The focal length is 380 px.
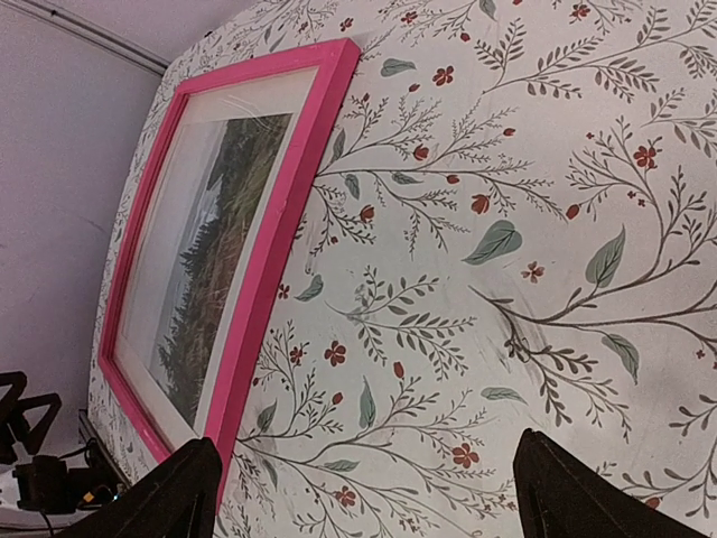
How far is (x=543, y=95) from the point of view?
0.19 m

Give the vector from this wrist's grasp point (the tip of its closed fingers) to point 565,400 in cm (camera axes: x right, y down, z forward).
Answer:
(9.7, 1.2, 6.4)

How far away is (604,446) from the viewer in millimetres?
140

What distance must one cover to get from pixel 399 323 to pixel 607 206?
13.2cm

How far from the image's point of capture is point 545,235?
17.9 cm

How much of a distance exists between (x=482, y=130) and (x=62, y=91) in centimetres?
75.1

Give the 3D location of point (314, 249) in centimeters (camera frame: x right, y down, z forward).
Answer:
(-3.3, -1.2, 27.2)

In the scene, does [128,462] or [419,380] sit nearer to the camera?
[419,380]

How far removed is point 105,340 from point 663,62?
0.67 meters

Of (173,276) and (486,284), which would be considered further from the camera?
(173,276)

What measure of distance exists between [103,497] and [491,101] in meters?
0.68

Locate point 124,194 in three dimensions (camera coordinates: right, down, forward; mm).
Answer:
(-418, -128, 582)

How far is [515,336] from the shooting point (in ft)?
0.59

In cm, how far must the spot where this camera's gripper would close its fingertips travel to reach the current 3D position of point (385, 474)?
13.2

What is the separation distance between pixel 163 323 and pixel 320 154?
26.5 centimetres

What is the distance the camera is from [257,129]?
0.35m

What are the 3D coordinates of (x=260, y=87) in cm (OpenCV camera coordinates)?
(-10.7, -19.1, 36.8)

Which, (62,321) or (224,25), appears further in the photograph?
(62,321)

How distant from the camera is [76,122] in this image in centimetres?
55.2

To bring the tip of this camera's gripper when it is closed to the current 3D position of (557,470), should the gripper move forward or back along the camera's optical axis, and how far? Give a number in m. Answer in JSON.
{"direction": "back", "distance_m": 0.025}

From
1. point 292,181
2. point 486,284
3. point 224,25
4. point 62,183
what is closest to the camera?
point 486,284

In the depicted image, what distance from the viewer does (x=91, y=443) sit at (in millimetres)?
511

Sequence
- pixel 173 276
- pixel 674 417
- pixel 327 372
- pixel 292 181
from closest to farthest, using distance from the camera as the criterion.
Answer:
pixel 674 417 → pixel 327 372 → pixel 292 181 → pixel 173 276

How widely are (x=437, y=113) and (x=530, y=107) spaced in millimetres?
62

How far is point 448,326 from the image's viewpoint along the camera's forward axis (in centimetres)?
20.2

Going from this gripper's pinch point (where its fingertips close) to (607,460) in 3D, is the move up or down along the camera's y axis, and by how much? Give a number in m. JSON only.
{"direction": "down", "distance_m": 0.038}

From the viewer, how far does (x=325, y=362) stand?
0.25 m
